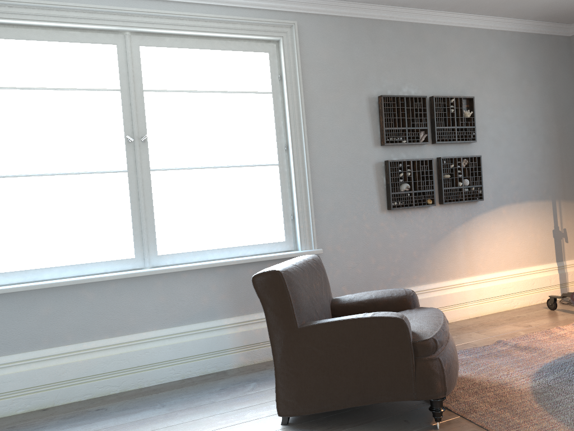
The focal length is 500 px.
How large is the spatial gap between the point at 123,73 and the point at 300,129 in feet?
4.43

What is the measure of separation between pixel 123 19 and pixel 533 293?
428 cm

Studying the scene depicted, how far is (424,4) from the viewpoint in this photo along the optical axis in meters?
4.22

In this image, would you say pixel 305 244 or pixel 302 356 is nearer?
pixel 302 356

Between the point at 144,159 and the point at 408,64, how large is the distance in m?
2.42

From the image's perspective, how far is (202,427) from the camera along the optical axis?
8.47 ft

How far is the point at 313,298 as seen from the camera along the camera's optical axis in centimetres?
271

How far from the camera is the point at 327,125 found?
3.99m

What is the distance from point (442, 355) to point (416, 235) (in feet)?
6.72

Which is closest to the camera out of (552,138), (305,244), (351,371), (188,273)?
(351,371)

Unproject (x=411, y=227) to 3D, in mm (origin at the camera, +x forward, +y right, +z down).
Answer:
(4277, 1068, 131)

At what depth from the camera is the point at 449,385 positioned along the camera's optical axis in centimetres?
234

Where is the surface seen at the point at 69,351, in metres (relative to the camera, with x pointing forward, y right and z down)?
(3.16, -1.39, 0.88)

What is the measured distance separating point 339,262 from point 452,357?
64.7 inches

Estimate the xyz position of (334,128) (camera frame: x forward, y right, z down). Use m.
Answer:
(4.02, 0.39, -0.67)

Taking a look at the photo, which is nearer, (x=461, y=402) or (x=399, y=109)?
(x=461, y=402)

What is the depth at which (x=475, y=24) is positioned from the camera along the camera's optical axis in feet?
15.2

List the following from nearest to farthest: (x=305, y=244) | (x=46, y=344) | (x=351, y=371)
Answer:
(x=351, y=371), (x=46, y=344), (x=305, y=244)

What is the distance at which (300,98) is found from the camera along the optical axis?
3868 mm

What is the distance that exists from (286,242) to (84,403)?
5.74ft

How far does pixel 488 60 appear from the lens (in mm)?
4707

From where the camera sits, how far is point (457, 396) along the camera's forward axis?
104 inches

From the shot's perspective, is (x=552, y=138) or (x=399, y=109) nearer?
(x=399, y=109)
